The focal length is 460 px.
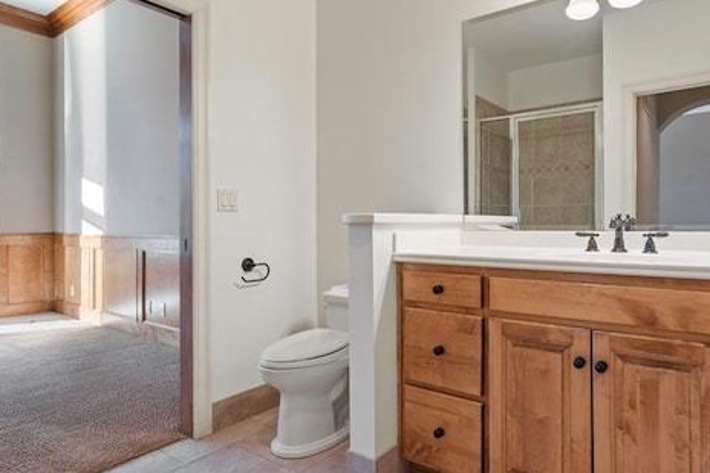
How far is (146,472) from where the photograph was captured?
1970mm

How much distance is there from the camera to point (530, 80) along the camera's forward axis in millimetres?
1991

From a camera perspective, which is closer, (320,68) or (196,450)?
(196,450)

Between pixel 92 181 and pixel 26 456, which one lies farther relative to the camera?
pixel 92 181

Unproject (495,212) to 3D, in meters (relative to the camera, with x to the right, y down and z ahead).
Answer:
(0.66, -0.12, 2.08)

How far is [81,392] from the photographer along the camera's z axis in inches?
112

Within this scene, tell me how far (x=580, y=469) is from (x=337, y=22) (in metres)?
2.48

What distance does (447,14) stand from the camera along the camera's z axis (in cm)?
218

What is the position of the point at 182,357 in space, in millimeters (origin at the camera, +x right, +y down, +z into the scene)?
(-789, 559, 2284)

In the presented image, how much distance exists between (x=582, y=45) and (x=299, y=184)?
1.64 meters

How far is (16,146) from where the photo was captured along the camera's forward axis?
4.95 m

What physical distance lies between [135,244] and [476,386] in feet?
10.7

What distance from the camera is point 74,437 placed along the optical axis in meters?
2.29

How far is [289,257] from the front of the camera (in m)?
2.65

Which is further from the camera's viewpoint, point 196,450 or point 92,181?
point 92,181

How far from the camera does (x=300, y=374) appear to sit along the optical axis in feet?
6.46

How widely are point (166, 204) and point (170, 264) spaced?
45cm

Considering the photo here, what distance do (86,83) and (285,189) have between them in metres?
3.07

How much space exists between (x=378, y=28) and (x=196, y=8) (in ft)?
2.98

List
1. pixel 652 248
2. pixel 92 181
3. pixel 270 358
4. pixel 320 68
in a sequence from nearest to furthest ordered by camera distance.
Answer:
1. pixel 652 248
2. pixel 270 358
3. pixel 320 68
4. pixel 92 181

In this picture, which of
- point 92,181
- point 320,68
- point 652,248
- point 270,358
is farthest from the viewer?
point 92,181

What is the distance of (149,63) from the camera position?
3.68 m

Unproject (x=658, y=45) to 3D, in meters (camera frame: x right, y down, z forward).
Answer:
(1.20, -0.76, 1.64)
